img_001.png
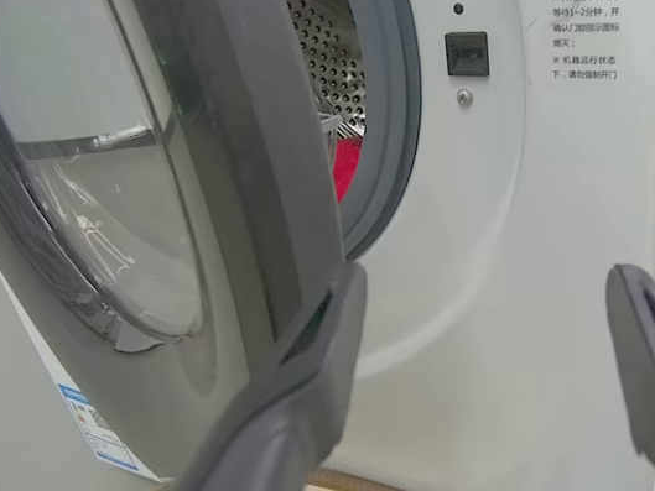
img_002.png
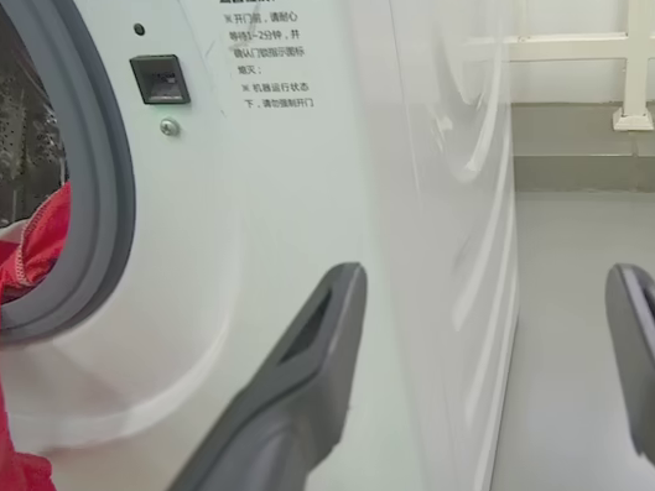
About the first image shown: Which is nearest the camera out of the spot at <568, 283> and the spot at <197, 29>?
spot at <197, 29>
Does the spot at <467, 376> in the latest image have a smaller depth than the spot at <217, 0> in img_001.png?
no
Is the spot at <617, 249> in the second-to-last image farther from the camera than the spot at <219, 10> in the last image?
yes
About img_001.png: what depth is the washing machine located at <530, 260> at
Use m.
0.298
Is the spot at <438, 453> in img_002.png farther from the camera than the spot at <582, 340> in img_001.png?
yes
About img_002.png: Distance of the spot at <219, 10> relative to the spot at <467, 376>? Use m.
0.303
